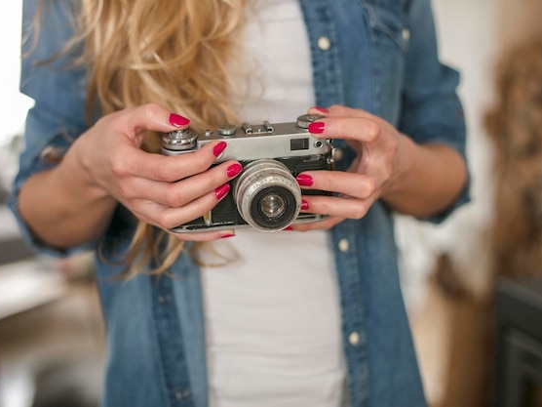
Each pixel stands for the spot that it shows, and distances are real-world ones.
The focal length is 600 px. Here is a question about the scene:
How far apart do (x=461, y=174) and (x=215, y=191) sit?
1.27ft

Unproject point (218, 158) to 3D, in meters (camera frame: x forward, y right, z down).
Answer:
(0.55, -0.05, -0.04)

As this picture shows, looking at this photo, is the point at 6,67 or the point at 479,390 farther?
the point at 6,67

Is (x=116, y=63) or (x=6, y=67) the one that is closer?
(x=116, y=63)

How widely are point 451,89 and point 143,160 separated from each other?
483mm

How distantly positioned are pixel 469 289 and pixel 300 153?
1.28 meters

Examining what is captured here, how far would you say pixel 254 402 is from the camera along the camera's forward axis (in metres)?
0.68

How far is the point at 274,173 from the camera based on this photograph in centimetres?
53

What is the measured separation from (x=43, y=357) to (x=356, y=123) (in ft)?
8.99

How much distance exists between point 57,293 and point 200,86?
2.53 m

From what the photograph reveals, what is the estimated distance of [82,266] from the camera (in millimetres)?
3730

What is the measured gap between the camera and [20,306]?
104 inches

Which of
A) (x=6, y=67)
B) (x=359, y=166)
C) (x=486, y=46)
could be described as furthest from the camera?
(x=6, y=67)

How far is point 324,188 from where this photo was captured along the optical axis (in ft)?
1.83

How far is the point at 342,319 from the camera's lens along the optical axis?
0.71 meters

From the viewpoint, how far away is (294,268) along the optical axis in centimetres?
69

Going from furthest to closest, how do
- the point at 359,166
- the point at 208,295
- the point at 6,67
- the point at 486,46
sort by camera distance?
the point at 6,67 → the point at 486,46 → the point at 208,295 → the point at 359,166

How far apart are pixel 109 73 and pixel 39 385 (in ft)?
4.23

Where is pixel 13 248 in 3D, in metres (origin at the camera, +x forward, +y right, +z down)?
(2.68, -1.15, 0.20)

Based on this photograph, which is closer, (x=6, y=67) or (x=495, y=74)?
(x=495, y=74)

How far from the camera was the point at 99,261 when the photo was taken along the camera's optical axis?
0.74 metres

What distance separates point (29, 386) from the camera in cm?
253

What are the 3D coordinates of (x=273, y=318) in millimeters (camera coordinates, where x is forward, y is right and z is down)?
(684, 3, 132)
